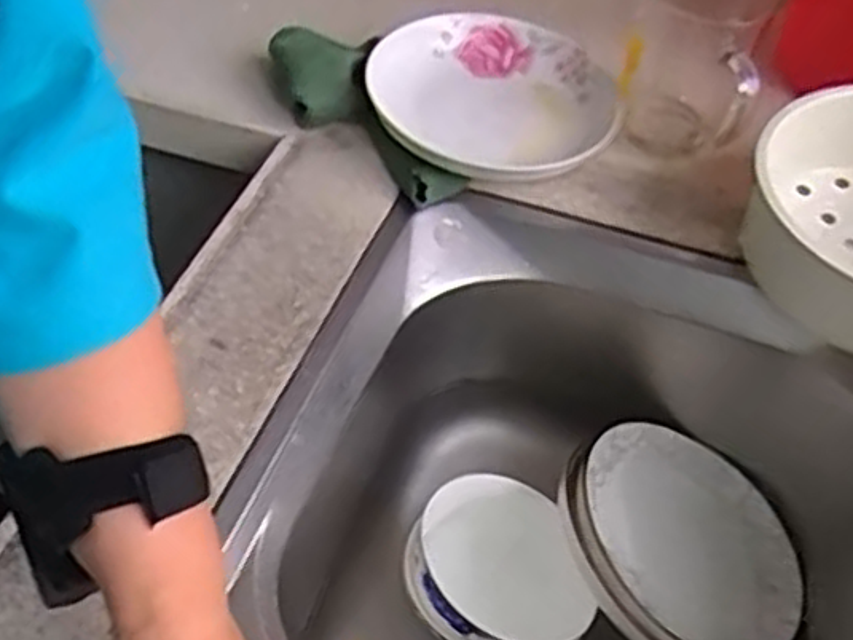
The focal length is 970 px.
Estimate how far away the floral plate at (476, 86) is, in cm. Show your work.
Edges: (368, 96), (619, 96)
True size ≈ 17.6 cm
Size in pixels = 619 − 368 = 251 px
Distance from the camera = focal length × true size / size in pixels = 970 × 17.6 / 251 = 68.0 cm
